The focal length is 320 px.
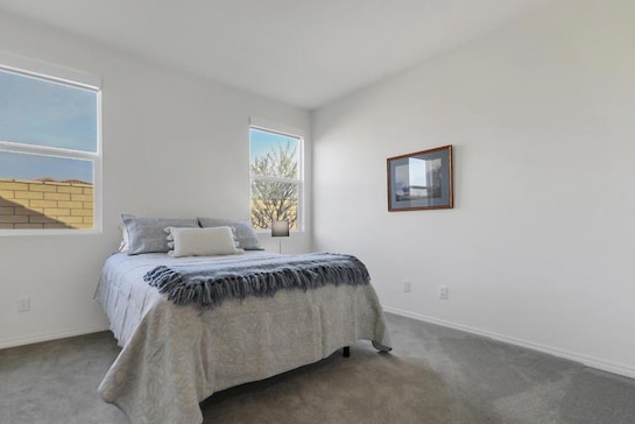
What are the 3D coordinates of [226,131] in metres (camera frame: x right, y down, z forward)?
(-1.05, -0.93, 3.77)

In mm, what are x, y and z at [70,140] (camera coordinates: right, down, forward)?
(-2154, -620, 2816)

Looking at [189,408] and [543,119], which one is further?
[543,119]

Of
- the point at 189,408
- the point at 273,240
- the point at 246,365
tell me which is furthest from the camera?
the point at 273,240

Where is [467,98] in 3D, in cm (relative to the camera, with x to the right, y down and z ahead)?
(134, -101, 296)

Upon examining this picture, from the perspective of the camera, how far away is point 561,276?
239 cm

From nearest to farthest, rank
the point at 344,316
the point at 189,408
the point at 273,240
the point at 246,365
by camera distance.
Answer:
the point at 189,408, the point at 246,365, the point at 344,316, the point at 273,240

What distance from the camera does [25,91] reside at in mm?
2655

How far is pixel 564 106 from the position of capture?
2402 millimetres

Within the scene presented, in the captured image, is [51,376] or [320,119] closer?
[51,376]

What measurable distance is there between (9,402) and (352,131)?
372 cm

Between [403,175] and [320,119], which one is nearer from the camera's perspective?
[403,175]

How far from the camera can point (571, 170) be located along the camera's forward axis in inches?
92.9

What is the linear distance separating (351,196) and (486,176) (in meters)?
1.59

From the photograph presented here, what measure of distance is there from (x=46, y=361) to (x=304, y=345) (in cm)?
183

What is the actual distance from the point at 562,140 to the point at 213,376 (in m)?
2.77

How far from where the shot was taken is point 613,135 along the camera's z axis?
2.19m

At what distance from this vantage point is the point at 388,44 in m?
3.00

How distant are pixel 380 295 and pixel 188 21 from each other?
3.18 metres

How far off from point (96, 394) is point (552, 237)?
3171 mm

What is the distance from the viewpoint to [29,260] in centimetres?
256

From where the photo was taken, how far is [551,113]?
8.08 ft

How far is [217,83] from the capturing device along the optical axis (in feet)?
12.1
